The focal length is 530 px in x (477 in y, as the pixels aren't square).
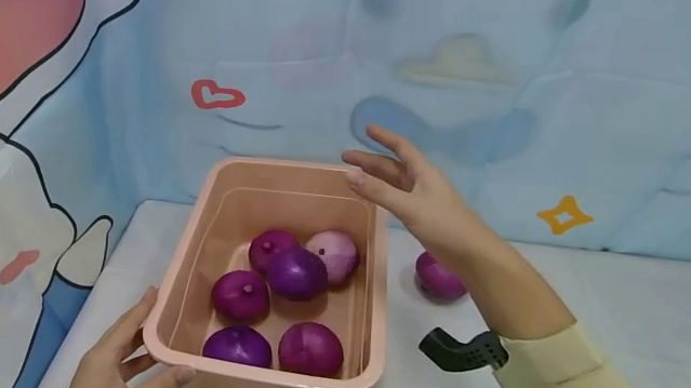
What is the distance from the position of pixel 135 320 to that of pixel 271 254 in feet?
0.87

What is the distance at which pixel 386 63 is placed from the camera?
59.5cm

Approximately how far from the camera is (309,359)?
0.61 metres

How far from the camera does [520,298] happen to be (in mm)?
453

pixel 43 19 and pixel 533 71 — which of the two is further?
pixel 533 71

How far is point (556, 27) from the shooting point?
0.56m

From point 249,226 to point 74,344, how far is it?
0.30 m

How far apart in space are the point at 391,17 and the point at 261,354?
448 mm

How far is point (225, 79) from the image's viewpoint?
0.64m

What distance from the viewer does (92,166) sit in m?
0.67

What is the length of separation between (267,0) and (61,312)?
0.52 metres

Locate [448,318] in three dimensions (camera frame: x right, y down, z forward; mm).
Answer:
(130, 180, 767)

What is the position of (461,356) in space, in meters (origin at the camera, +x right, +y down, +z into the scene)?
(0.088, 0.141, 0.467)

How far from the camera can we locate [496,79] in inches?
23.93

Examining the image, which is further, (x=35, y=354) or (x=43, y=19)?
(x=35, y=354)

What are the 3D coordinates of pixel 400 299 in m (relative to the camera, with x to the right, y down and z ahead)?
(0.070, 0.159, 0.780)

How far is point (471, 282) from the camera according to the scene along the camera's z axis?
47.1 centimetres

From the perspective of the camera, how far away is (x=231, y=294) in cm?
68.2

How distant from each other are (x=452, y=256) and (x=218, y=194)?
1.097ft

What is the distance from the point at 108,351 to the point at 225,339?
0.18 m
